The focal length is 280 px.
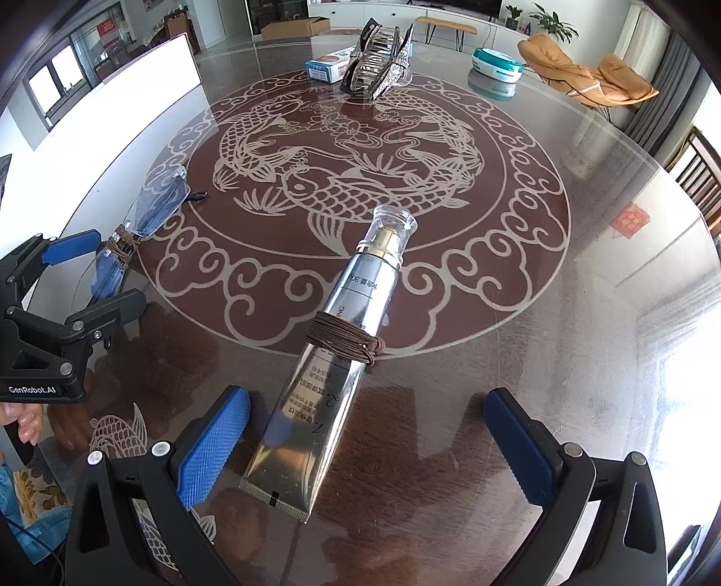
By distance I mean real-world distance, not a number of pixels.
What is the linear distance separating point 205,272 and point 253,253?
3.2 centimetres

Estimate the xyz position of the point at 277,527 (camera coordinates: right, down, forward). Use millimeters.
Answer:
(-40, 100, 93)

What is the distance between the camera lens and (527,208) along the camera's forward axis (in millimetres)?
157

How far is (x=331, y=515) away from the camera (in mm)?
97

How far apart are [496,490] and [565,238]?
0.162 m

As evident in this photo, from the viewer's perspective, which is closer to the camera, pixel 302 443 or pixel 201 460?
pixel 201 460

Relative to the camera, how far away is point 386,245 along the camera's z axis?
11.2cm

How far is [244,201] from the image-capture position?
0.158 metres

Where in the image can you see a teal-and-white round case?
[495, 60]

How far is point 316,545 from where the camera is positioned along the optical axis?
9.0 cm

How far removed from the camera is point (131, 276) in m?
0.140

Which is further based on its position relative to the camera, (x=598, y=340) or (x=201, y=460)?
(x=598, y=340)

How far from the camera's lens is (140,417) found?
0.108 metres

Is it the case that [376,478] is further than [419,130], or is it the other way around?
[419,130]

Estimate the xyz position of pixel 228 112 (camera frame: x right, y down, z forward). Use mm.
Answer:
(-142, -205, 209)

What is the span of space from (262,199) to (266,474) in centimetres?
15.4

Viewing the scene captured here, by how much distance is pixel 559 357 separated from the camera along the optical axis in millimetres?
121

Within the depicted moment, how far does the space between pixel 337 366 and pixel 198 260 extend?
0.111m
